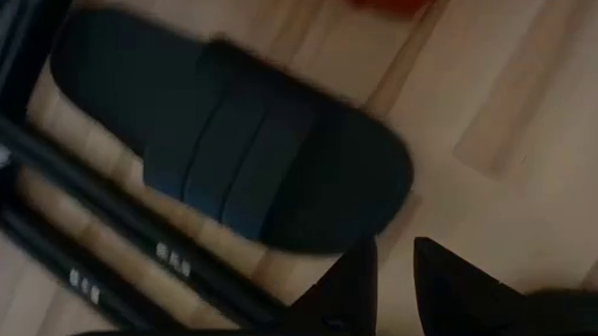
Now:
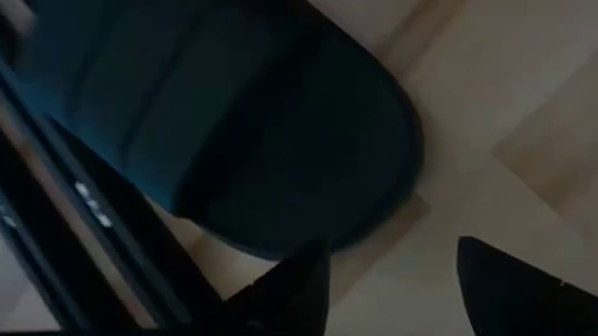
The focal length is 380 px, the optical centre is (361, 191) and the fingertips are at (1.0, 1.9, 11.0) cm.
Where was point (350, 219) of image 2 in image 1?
[373, 218]
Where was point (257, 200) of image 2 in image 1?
[306, 220]
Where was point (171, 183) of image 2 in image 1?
[259, 220]
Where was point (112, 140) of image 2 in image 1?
[215, 198]
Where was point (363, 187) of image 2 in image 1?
[377, 194]
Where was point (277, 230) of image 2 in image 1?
[325, 237]
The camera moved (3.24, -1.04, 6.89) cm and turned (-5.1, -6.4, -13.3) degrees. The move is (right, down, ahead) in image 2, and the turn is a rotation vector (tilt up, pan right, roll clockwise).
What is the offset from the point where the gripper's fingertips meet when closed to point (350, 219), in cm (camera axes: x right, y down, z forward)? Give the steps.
Same point in image 1: (373, 218)
Lens distortion: small
Corrected for the turn = (373, 218) rotated by (5.1, 6.4, 13.3) degrees = (413, 191)
Parallax in x = 413 - 350 = 63 px
Pixels from centre = 413 - 361 = 52 px
Depth = (focal length * move right - pixels from centre * move ahead) / parallax = (380 * 3.24 - 52 * 6.89) / 63 = (1231.2 - 358.28) / 63 = 872.92 / 63 = 13.9 cm
Right of the camera = (x - centre x) * depth / focal length = (350 - 361) * 13.9 / 380 = -0.4 cm
Down from the camera = (y - centre y) * depth / focal length = (219 - 191) * 13.9 / 380 = 1.0 cm
Offset = (right, down, depth) - fingertips = (-0.4, 1.0, 13.9) - (1.0, 1.9, 11.0) = (-1.4, -0.9, 2.9) cm
Is that point where the fingertips would close? no
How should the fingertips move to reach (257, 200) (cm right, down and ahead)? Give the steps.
Same point in image 1: (306, 220)
Lens distortion: small
Corrected for the turn = (306, 220) rotated by (5.1, 6.4, 13.3) degrees = (347, 178)
Parallax in x = 347 - 257 = 90 px
Pixels from centre = 347 - 361 = -14 px
Depth = (focal length * move right - pixels from centre * move ahead) / parallax = (380 * 3.24 - (-14) * 6.89) / 90 = (1231.2 - (-96.46)) / 90 = 1327.66 / 90 = 14.8 cm
Right of the camera = (x - centre x) * depth / focal length = (257 - 361) * 14.8 / 380 = -4.1 cm
Down from the camera = (y - centre y) * depth / focal length = (200 - 191) * 14.8 / 380 = 0.4 cm
Offset = (right, down, depth) - fingertips = (-4.1, 0.4, 14.8) - (1.0, 1.9, 11.0) = (-5.1, -1.5, 3.8) cm
Is that point where the fingertips would close? no
